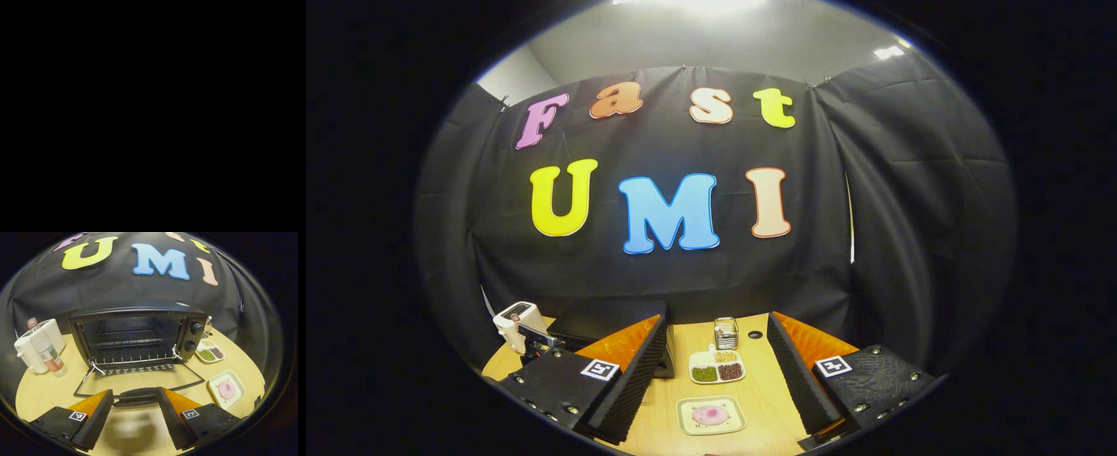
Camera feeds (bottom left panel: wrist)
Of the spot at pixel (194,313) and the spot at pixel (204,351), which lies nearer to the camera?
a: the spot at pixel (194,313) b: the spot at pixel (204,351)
a: the spot at pixel (194,313)

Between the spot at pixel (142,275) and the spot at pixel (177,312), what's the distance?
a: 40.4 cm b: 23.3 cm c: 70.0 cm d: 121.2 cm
a: 40.4 cm

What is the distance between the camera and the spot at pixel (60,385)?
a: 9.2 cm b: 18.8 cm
b: 18.8 cm

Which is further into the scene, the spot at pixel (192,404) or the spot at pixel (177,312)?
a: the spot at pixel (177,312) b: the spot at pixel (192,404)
a: the spot at pixel (177,312)

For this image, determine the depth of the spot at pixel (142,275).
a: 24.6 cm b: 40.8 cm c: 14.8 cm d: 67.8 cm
b: 40.8 cm

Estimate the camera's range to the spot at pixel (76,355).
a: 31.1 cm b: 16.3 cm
a: 31.1 cm

